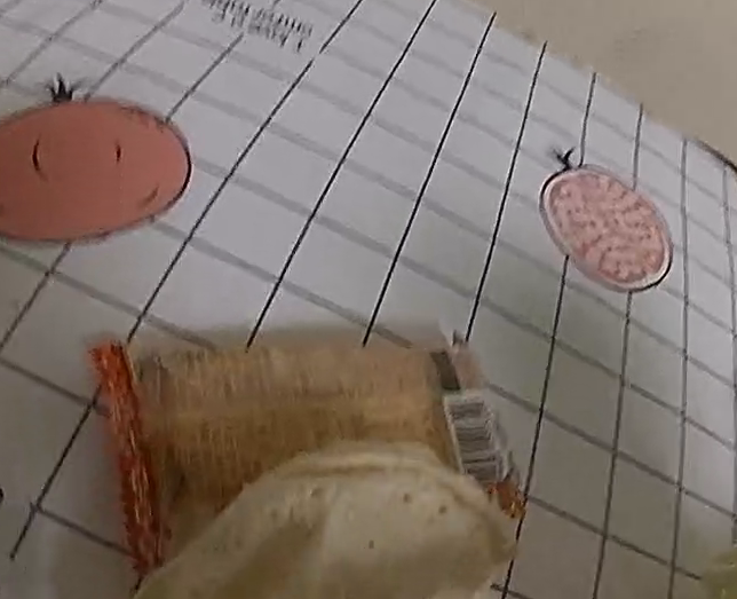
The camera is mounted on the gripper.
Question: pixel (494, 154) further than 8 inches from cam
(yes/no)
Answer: Yes

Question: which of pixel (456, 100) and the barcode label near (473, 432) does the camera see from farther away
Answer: pixel (456, 100)

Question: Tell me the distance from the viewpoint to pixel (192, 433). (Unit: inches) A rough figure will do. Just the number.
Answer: 6

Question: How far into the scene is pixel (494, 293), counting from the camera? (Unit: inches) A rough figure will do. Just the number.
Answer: 9

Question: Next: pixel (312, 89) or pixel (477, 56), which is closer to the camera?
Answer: pixel (312, 89)

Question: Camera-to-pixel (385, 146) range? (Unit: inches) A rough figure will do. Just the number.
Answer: 10

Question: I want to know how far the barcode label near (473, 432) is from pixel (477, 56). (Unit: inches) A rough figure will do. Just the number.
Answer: 8

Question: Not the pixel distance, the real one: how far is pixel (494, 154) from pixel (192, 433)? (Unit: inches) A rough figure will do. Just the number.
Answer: 7

